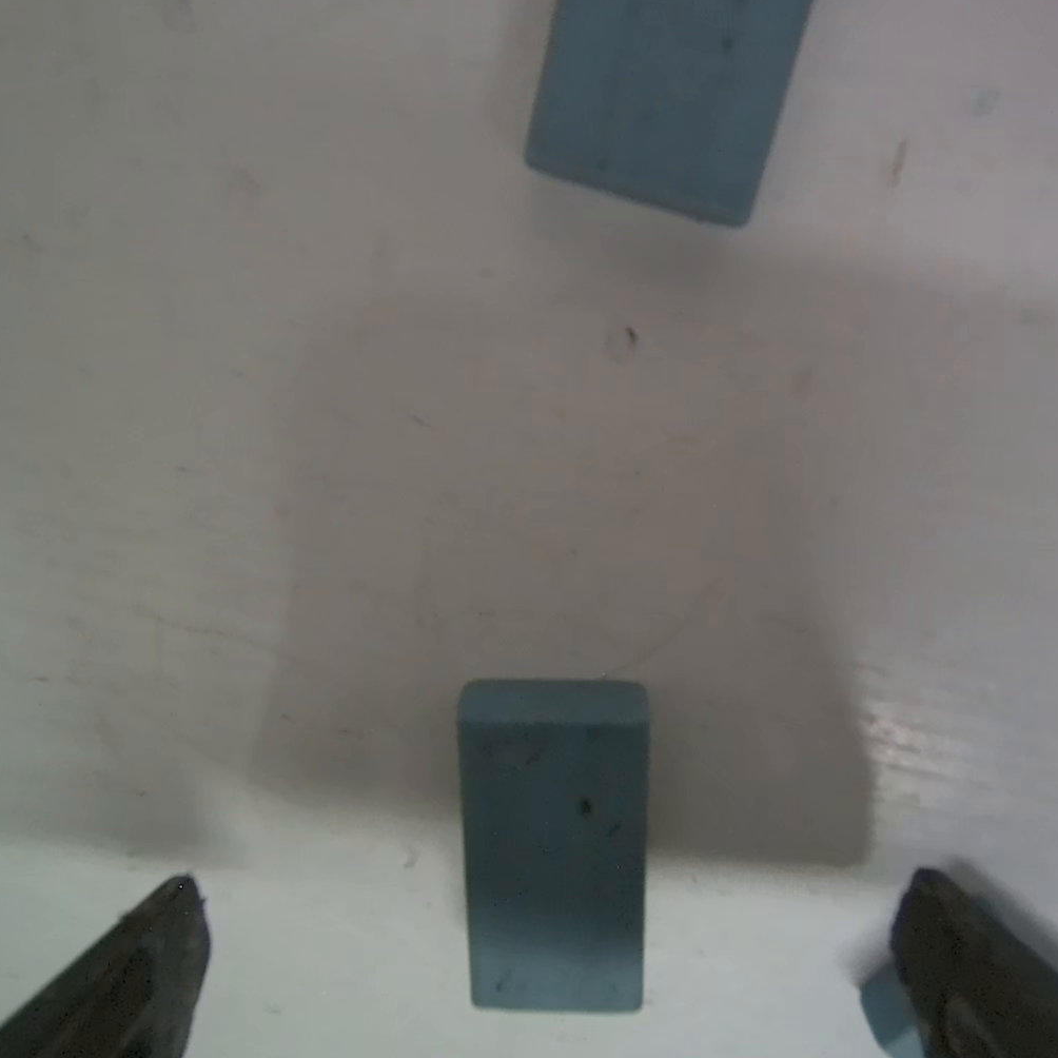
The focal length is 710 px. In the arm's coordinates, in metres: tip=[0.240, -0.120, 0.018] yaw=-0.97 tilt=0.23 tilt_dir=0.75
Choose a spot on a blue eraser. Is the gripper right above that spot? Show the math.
Blue eraser: at (552, 849)
Spot straight below the gripper: (557, 903)
Offset right in the image ≈ -0.001 m
Offset up in the image ≈ 0.008 m
Image right, in the arm's axes = (cos(yaw), sin(yaw)) = (cos(-0.97), sin(-0.97)) = (0.565, -0.825)
Image up, in the arm's axes = (-sin(yaw), cos(yaw)) = (0.825, 0.565)
Move = offset right · image right + offset up · image up = -0.001 · (0.565, -0.825) + 0.008 · (0.825, 0.565) = (0.006, 0.005) m
Target = tip + move = (0.240, -0.120) + (0.006, 0.005) = (0.246, -0.115) m
Length of the move = √(0.006² + 0.005²) = 0.008 m
Lined up (within 0.02 m)? 0.008 < 0.02, so yes
